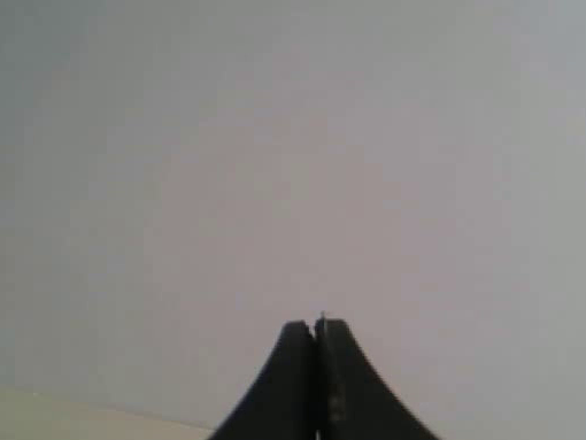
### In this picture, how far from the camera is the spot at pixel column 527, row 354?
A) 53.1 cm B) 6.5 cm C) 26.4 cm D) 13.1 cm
A) 53.1 cm

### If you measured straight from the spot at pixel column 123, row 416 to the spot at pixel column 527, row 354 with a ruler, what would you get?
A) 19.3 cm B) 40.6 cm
B) 40.6 cm

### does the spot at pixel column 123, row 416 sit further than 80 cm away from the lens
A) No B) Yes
A) No

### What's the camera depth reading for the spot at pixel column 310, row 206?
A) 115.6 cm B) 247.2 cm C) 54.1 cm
C) 54.1 cm

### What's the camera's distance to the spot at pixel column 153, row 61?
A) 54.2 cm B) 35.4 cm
A) 54.2 cm

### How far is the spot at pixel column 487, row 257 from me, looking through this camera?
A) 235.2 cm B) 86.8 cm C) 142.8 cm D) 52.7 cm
D) 52.7 cm

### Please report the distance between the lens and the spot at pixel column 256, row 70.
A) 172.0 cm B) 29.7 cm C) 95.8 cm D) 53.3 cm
D) 53.3 cm

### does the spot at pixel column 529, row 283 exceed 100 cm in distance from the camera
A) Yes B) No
B) No

